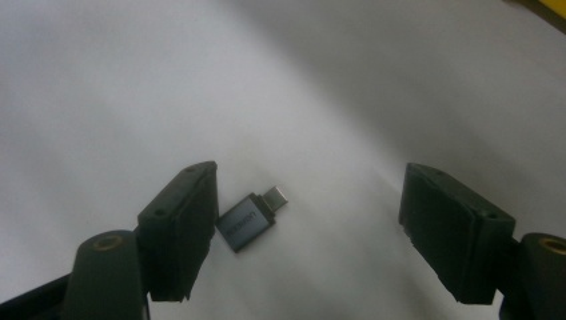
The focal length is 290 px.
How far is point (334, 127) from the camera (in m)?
0.121
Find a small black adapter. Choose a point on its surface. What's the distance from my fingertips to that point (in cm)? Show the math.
Where the fingertips would meet: at (305, 176), depth ~ 11.2 cm
Small black adapter: at (248, 219), depth ~ 10.6 cm
Forward = object depth - fingertip depth = 10.6 - 11.2 = -0.6 cm
Right of the fingertips ~ -2.1 cm
Down from the fingertips ~ 1.5 cm
Distance = sqrt(forward**2 + right**2 + down**2) = sqrt((-0.6)**2 + (-2.1)**2 + 1.5**2) = 2.6 cm
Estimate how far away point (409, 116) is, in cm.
12.1
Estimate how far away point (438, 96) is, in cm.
12.3
